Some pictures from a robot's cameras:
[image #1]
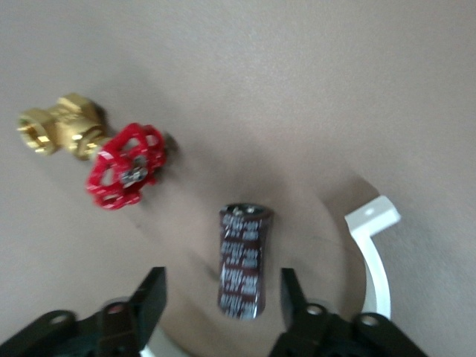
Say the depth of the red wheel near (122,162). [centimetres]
14.1 centimeters from the camera.

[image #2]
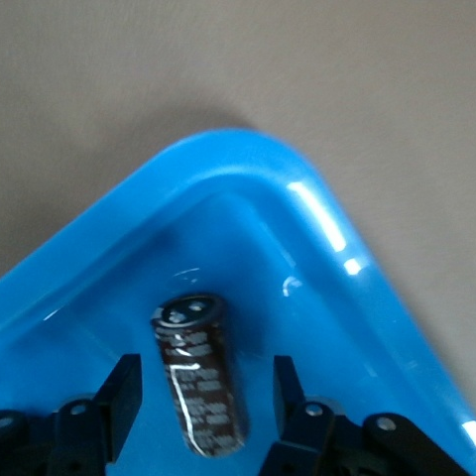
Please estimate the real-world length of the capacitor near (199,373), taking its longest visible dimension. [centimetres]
It comes to about 6.1 centimeters.

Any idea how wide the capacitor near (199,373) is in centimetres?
It measures about 2.1 centimeters.

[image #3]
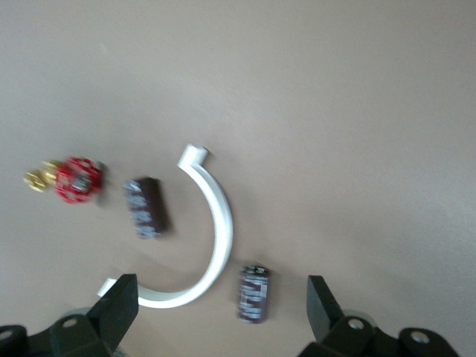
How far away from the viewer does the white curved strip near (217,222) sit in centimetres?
I'd estimate 27.6 centimeters.

